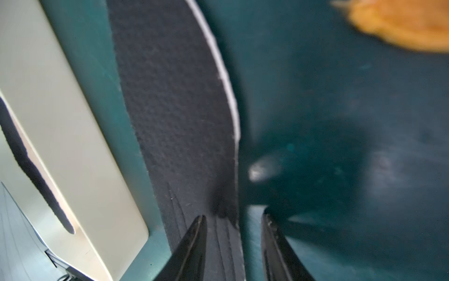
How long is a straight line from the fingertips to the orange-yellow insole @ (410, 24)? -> Around 10.7 centimetres, I'd say.
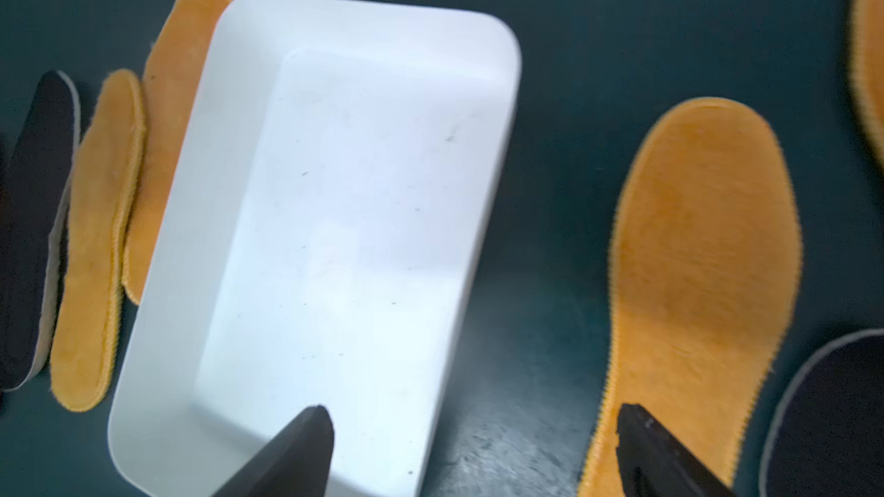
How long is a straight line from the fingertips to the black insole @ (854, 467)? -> Around 17.9 centimetres, I'd say.
